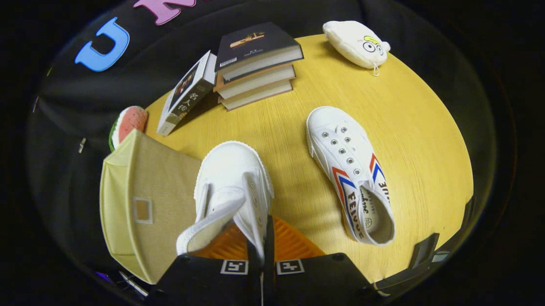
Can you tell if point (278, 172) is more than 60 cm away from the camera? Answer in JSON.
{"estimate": false}
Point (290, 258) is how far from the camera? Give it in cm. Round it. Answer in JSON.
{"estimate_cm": 7}
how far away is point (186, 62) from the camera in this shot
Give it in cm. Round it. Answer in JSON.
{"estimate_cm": 52}
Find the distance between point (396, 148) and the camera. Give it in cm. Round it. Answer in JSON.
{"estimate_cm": 23}
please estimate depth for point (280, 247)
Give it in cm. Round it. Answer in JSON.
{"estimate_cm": 9}
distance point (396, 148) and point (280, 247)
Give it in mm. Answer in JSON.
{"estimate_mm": 272}
